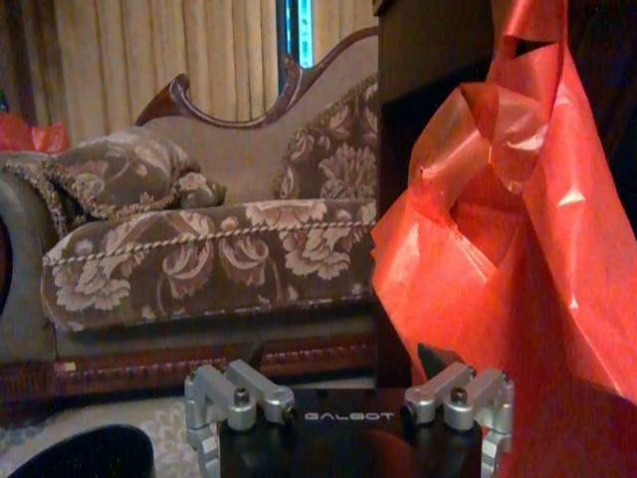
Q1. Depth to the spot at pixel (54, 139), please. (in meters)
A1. 1.43

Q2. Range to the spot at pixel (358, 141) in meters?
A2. 1.52

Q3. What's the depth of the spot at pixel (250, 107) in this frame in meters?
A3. 2.22

